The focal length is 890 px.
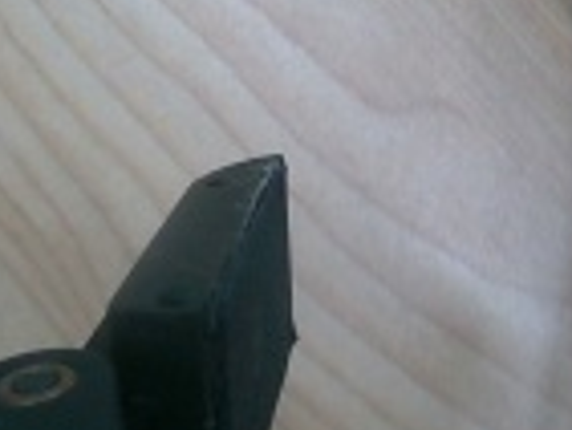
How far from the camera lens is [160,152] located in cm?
17.3

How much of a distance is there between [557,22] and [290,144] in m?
0.061

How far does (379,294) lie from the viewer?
0.167 metres

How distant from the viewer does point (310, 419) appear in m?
0.163

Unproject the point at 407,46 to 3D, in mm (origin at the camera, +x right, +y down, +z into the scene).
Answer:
(25, -34, 175)

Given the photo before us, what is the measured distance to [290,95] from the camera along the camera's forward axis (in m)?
0.174

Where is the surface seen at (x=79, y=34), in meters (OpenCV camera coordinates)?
(-0.039, -0.035, 0.178)

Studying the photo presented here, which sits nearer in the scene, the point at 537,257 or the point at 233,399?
the point at 233,399

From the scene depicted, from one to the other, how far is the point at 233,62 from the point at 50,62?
0.034 meters

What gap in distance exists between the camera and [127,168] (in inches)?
6.81

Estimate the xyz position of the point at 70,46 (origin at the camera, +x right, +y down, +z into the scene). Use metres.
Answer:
(-0.040, -0.032, 0.178)

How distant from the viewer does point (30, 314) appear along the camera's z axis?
0.555 feet

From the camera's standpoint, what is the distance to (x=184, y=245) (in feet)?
0.282

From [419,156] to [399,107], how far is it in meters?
0.011

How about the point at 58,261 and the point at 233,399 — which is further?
the point at 58,261

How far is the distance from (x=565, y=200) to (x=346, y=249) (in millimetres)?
44

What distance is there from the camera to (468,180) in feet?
0.557

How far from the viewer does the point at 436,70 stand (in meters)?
0.174

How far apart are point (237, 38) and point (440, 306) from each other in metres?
0.066

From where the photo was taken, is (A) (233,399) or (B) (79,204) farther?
(B) (79,204)

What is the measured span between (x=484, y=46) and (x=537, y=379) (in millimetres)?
67
